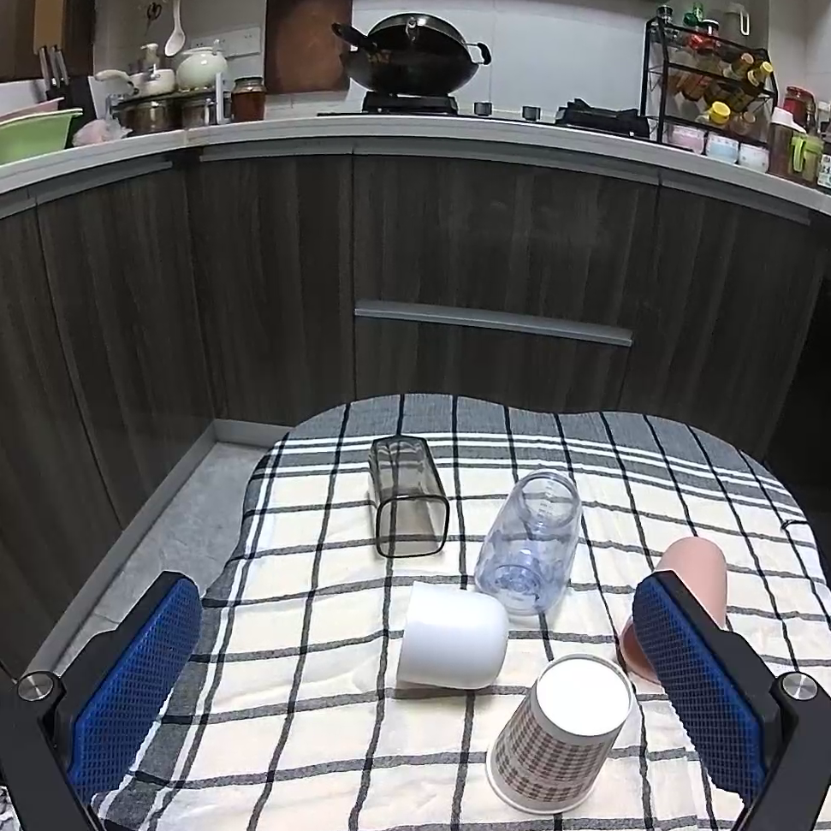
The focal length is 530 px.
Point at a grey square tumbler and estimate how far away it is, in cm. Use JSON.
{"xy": [408, 495], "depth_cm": 40.2}
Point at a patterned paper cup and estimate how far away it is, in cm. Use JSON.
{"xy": [559, 737], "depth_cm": 21.7}
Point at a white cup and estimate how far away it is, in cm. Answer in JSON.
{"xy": [453, 637], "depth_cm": 30.0}
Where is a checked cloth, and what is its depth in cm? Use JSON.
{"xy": [336, 813], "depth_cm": 24.6}
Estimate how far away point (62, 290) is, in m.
0.70
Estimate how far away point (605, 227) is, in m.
0.93
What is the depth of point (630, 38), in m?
1.11
